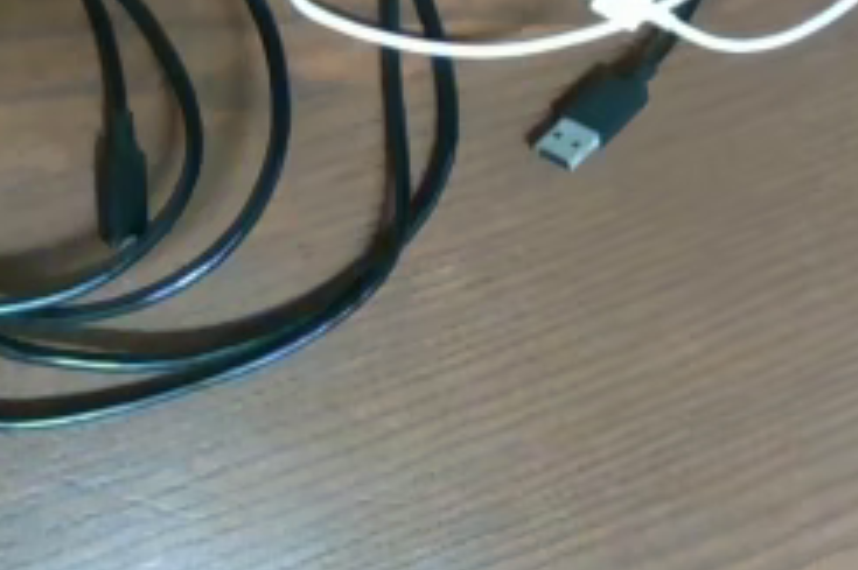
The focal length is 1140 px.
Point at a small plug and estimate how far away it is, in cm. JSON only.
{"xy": [124, 173], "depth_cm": 27.0}
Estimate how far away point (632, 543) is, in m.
0.31
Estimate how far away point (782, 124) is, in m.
0.34
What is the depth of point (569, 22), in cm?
31.8
